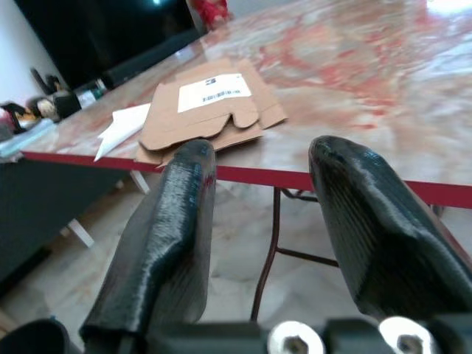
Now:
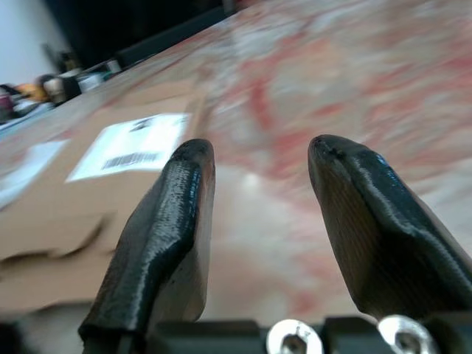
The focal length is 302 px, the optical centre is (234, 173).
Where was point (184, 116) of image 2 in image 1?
[240, 73]
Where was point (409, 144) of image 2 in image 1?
[407, 55]
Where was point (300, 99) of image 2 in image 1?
[323, 53]
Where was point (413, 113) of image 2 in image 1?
[403, 44]
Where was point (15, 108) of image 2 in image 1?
[19, 124]
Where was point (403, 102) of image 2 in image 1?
[394, 41]
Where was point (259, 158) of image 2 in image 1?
[314, 79]
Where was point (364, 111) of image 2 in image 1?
[372, 49]
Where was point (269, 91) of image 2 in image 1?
[296, 54]
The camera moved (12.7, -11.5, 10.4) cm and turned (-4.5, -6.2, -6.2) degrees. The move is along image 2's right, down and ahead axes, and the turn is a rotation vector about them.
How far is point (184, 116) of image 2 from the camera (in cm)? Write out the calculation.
Match in image 1: (240, 73)
Lens distortion: small
Corrected for the turn = (240, 73) rotated by (4.5, 6.2, 6.2) degrees = (286, 48)
Parallax in x = 286 - 184 = 102 px
Pixels from centre = 286 - 234 = 52 px
Depth = (focal length * move right - pixels from centre * move ahead) / parallax = (302 * 12.7 - 52 * 10.4) / 102 = (3835.4 - 540.8) / 102 = 3294.6 / 102 = 32.3 cm
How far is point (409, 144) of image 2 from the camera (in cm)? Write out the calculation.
Match in image 1: (407, 55)
Lens distortion: small
Corrected for the turn = (407, 55) rotated by (4.5, 6.2, 6.2) degrees = (475, 40)
Parallax in y = 40 - 144 = -104 px
Pixels from centre = 40 - 173 = -133 px
Depth = (focal length * move down - pixels from centre * move ahead) / parallax = (302 * (-11.5) - (-133) * 10.4) / (-104) = (-3473 - (-1383.2)) / (-104) = -2089.8 / (-104) = 20.1 cm
